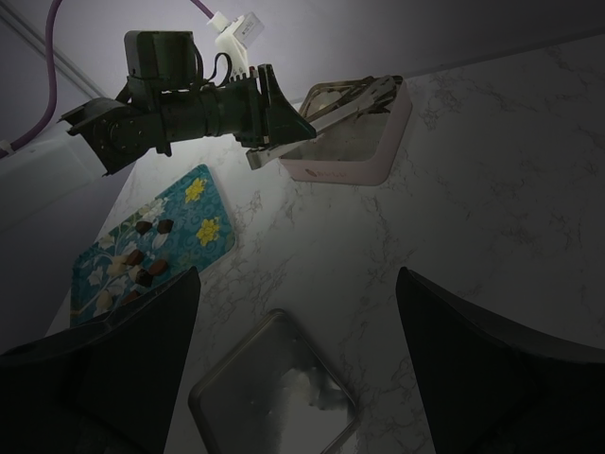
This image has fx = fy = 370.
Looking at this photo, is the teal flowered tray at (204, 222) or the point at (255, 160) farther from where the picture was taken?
The teal flowered tray at (204, 222).

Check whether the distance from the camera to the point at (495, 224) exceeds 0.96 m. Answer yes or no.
no

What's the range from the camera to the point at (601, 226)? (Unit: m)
The camera is 0.401 m from the point at (601, 226).

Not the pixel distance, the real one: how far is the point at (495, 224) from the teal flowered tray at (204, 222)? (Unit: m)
Estimated: 0.487 m.

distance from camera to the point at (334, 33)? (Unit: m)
Close to 0.653 m.

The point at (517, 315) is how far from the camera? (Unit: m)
Estimated at 0.393 m.

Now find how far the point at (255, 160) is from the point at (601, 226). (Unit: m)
Roughly 0.412 m in a straight line.

